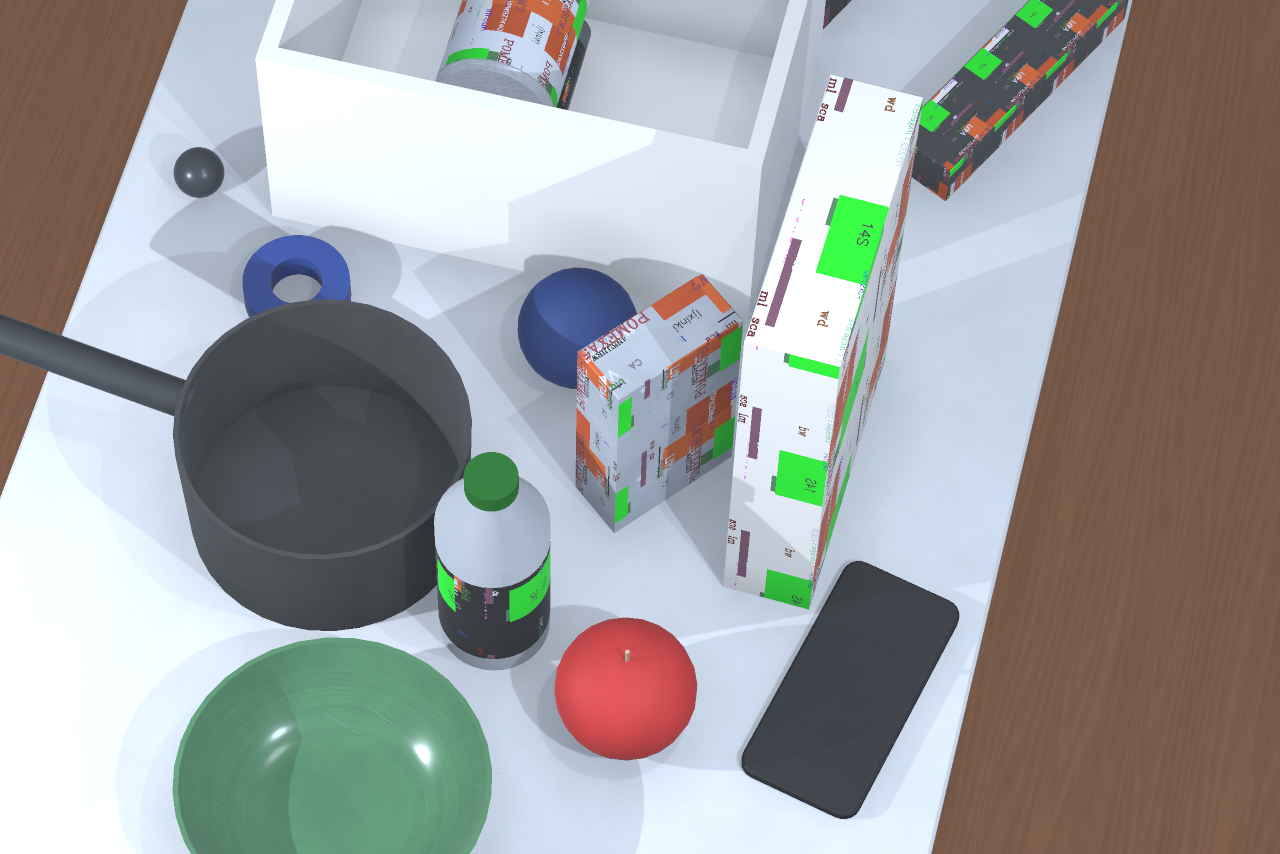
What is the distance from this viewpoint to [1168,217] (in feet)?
11.084

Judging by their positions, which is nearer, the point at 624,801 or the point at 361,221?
the point at 624,801

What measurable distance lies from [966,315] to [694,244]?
0.600ft

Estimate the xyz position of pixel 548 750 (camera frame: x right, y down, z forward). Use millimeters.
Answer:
(-52, 185, 2309)

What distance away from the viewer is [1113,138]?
11.208 ft

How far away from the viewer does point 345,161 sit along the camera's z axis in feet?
7.898

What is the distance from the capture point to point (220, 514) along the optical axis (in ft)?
7.792

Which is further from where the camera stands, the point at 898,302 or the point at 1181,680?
the point at 1181,680

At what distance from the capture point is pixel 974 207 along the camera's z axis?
2.496 meters

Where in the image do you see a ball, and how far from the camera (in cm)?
(569, 320), 237.0 cm

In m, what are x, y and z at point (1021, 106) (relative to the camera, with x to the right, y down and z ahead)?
(0.236, -0.198, 2.503)

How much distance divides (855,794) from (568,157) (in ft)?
1.322

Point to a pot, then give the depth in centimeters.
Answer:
(301, 453), 239.6 centimeters

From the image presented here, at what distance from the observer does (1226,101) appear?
3.437 metres

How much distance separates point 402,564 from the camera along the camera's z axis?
2.297 m

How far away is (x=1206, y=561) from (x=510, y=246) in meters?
0.963

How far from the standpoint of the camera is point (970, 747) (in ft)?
10.288

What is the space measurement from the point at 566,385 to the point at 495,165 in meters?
0.137
